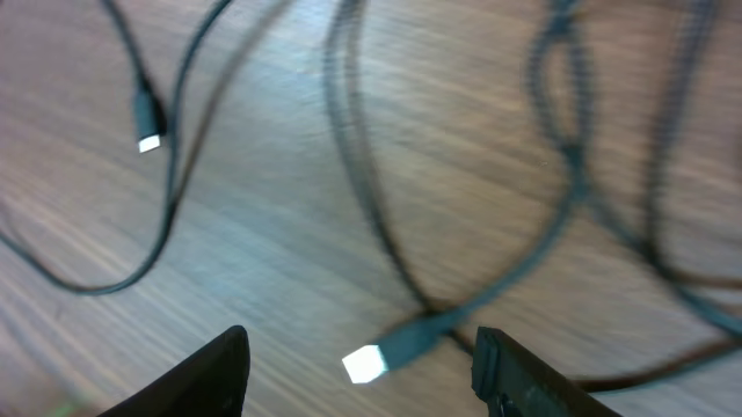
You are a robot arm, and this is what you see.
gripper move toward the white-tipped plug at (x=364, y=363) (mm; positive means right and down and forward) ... -1, 64, 54
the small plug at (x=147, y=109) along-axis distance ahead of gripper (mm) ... 120
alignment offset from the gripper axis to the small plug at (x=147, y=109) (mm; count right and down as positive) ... -112, -38
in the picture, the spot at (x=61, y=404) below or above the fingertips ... below
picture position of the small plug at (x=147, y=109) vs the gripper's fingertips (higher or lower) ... higher
